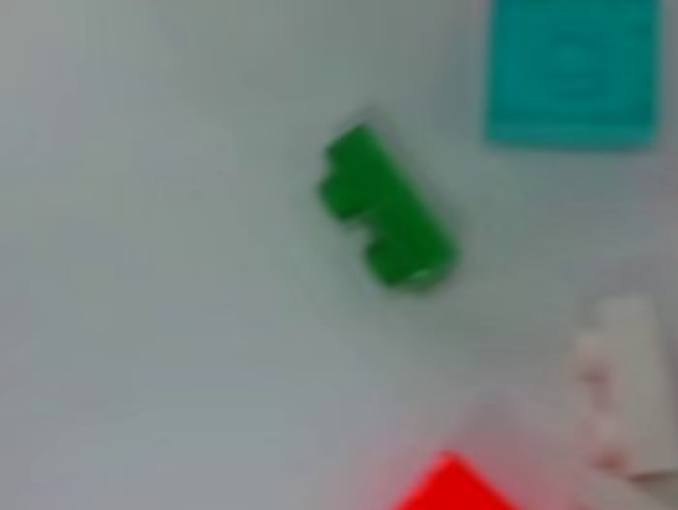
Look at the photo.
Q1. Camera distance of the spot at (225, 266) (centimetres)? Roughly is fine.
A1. 23

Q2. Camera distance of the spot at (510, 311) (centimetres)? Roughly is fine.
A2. 22

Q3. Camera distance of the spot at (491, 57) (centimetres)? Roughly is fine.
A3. 22

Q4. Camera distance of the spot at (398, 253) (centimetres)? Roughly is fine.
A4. 22

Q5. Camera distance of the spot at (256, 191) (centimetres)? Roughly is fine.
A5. 23

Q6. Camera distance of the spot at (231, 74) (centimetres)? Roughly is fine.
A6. 23

